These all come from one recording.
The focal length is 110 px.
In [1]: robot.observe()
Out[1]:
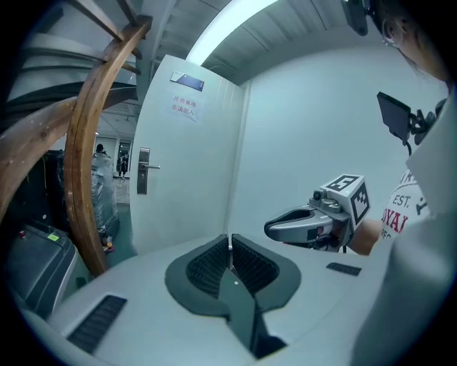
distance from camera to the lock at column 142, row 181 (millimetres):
661
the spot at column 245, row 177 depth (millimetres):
971
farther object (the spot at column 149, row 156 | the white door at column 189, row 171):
white door at column 189, row 171
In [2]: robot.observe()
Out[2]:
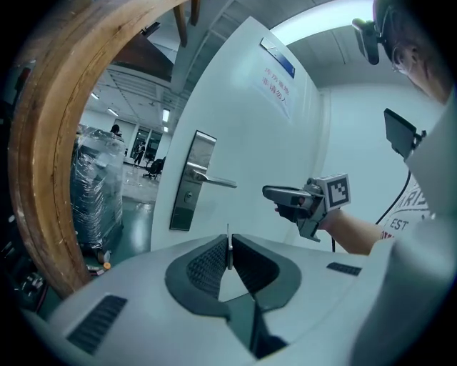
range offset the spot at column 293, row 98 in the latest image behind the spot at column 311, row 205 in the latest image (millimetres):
283
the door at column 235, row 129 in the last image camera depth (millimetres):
362
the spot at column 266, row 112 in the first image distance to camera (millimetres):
794
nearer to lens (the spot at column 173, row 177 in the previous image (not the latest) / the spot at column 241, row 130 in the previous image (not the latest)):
spot at column 173, row 177 in the previous image (not the latest)
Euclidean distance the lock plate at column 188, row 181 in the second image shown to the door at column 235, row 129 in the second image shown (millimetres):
245
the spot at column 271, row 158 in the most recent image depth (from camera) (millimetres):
484
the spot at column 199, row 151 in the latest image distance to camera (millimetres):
311
